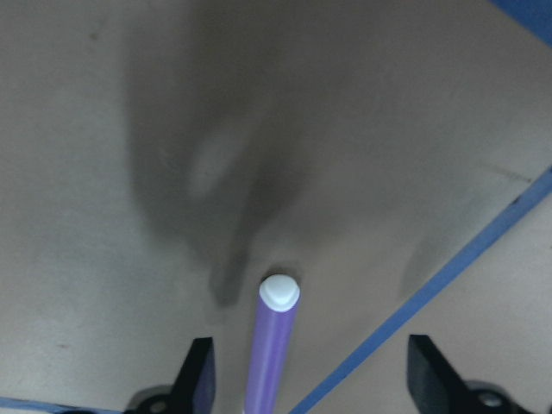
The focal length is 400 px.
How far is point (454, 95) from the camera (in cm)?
11.6
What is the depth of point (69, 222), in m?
0.128
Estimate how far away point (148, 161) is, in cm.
11.8
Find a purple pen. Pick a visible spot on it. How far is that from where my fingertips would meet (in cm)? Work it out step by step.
Where the fingertips would meet: at (309, 352), depth ≈ 16.0 cm
Purple pen: at (279, 291), depth ≈ 14.8 cm
Forward = object depth - fingertip depth = 14.8 - 16.0 = -1.2 cm
Right of the fingertips ≈ -1.2 cm
Down from the fingertips ≈ -2.7 cm
Straight-line distance = √(forward² + right² + down²) = √((-1.2)² + (-1.2)² + (-2.7)²) = 3.2 cm
